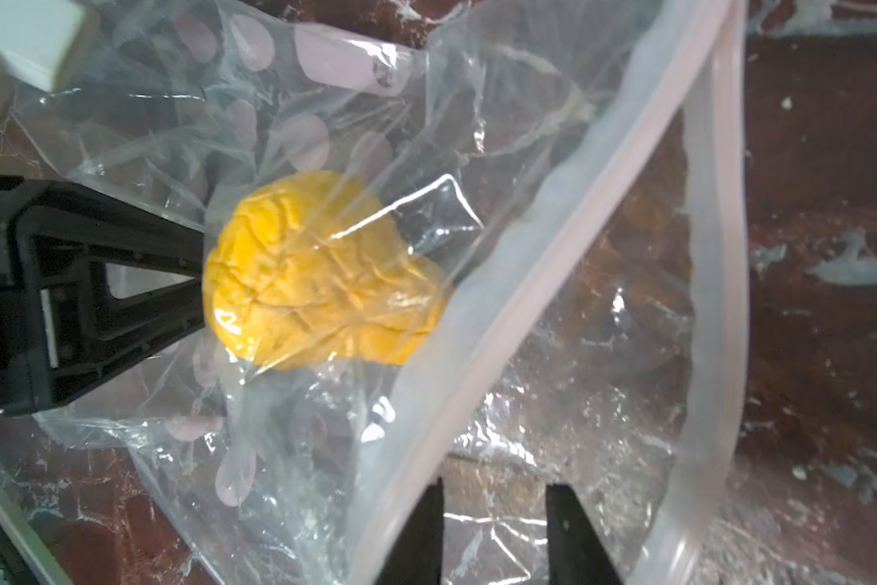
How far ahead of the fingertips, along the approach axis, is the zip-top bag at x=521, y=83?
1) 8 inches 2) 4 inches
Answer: 2
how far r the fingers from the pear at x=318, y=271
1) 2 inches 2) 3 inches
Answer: 2
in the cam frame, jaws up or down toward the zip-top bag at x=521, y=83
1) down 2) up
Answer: 2
